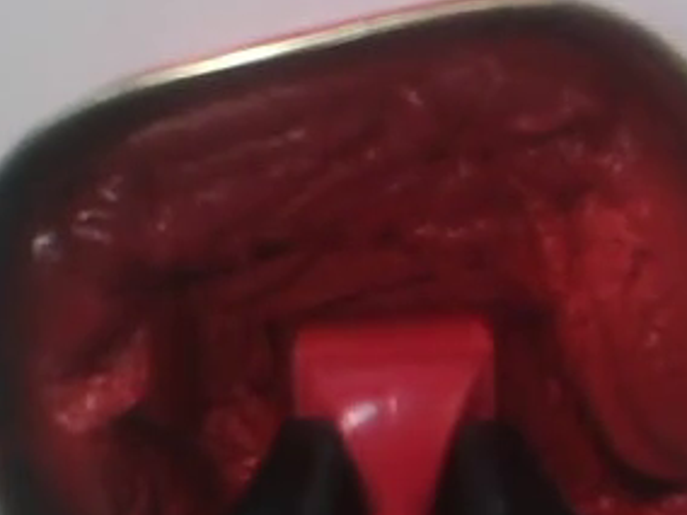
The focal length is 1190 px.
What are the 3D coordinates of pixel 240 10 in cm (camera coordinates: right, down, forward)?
(-1.1, -2.8, 13.4)

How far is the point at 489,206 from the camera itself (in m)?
0.122

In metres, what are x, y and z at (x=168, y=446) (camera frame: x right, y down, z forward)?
(-0.018, 0.020, 0.124)

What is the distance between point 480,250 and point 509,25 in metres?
0.023

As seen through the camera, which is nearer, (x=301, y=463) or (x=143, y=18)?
(x=301, y=463)

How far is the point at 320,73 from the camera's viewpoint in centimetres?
12.0

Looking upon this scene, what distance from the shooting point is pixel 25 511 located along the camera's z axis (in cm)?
12.6

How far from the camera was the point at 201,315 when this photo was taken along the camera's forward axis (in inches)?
4.87

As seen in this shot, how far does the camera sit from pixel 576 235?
0.121 meters

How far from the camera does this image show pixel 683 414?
0.122m

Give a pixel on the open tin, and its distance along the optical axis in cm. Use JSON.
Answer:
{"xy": [615, 281], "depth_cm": 12.1}

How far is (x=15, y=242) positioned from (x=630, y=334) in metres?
0.063

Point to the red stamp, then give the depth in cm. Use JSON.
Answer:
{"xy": [393, 383], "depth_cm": 11.5}

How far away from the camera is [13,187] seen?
122 mm

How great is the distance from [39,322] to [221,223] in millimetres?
21

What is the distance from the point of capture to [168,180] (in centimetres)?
12.0
